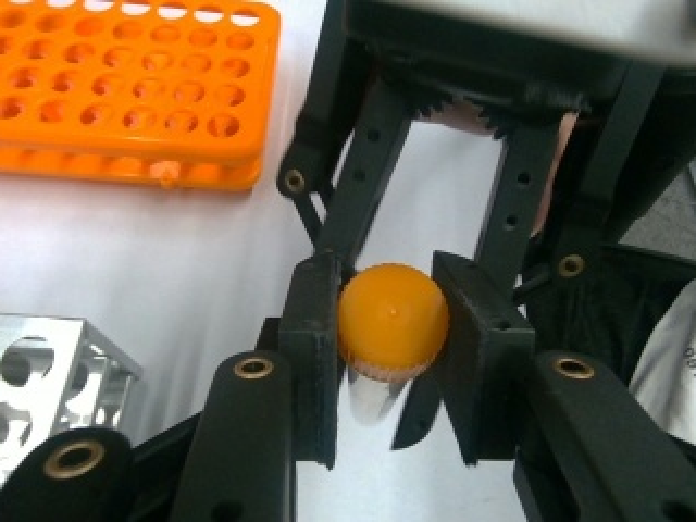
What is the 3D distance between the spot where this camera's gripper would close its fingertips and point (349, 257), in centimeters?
2.6

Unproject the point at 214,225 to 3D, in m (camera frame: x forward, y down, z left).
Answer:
(0.281, -0.021, 0.080)

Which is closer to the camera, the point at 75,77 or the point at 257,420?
the point at 257,420

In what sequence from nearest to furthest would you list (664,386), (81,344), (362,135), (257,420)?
(257,420) → (362,135) → (81,344) → (664,386)

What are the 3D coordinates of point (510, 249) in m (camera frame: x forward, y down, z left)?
(0.116, -0.003, -0.040)

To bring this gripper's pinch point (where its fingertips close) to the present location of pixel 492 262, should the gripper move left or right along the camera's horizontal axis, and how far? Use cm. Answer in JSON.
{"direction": "right", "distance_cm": 2.8}

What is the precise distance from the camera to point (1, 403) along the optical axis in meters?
0.159

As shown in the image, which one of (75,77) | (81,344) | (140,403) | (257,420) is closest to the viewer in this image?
(257,420)

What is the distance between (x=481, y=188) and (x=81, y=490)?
296 mm

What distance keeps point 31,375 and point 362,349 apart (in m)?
0.145

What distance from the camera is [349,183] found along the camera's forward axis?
0.423 ft

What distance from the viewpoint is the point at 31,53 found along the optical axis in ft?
0.886

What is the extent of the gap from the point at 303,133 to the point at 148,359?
0.168 metres

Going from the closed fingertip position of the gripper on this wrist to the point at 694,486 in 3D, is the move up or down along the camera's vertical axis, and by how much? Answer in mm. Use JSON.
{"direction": "down", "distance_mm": 16}

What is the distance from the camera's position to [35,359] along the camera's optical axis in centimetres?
16.8

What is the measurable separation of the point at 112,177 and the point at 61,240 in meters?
0.046

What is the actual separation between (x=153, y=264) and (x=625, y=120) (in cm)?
23.9

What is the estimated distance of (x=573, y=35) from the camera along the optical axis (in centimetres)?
9.4

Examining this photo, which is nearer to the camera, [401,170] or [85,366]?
[85,366]

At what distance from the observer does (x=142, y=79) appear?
263 millimetres

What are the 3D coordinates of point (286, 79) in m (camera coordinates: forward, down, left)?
(0.338, -0.130, 0.045)

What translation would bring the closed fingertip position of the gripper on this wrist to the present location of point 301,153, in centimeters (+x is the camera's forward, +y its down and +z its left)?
(1.7, -3.7, 2.1)

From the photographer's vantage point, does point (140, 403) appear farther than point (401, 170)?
No

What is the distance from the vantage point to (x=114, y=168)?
0.880 feet

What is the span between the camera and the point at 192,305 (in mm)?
258

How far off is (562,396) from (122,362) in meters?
0.204

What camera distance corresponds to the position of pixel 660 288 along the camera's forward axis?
1.376ft
